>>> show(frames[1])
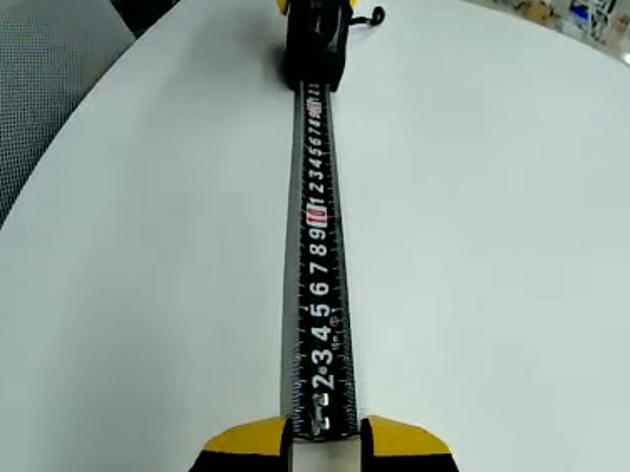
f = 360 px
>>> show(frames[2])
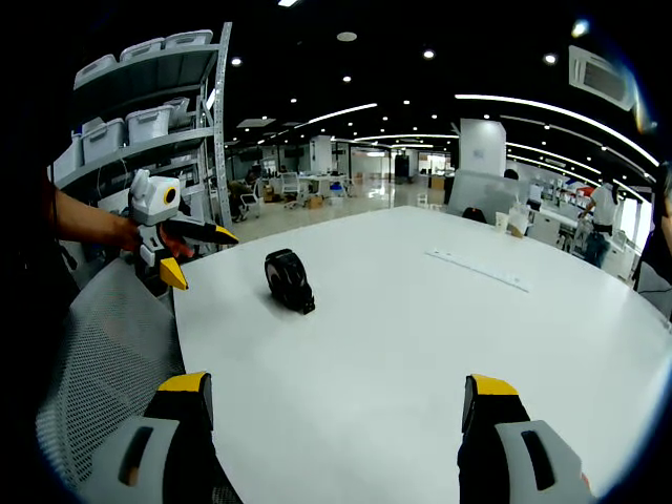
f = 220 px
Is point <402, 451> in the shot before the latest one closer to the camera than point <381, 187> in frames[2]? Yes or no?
yes
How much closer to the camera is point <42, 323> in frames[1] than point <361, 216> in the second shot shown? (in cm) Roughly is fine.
77 cm
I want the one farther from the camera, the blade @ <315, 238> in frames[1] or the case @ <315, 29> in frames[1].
the case
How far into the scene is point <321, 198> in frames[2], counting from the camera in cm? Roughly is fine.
approximately 438 cm
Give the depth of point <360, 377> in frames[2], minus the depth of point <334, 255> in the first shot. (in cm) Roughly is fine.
7 cm
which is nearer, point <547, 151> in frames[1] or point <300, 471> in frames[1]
point <300, 471> in frames[1]
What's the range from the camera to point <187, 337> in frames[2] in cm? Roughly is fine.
approximately 27 cm
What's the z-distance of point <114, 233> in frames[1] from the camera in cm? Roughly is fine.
approximately 17 cm
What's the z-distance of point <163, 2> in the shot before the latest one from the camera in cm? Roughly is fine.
approximately 81 cm
